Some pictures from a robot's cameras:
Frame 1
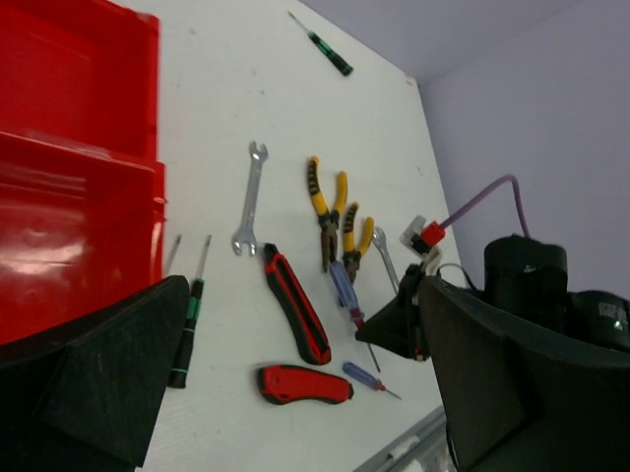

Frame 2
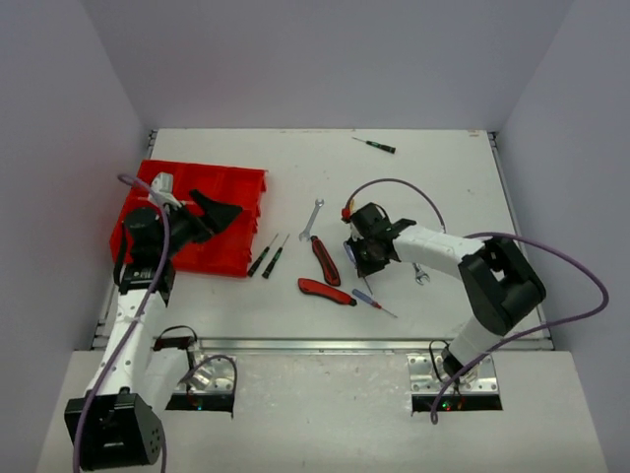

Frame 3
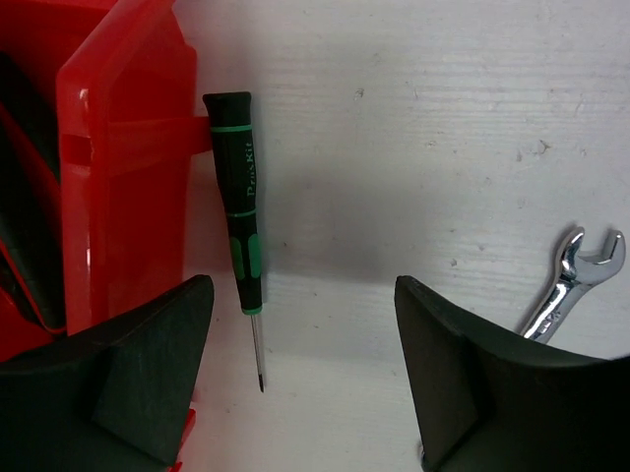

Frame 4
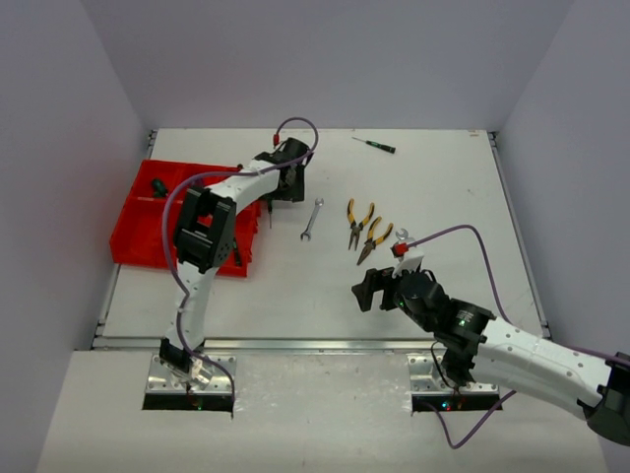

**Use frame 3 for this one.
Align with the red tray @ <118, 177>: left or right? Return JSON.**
{"answer": "left"}

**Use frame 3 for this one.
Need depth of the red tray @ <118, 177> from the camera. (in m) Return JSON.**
{"answer_m": 0.110}

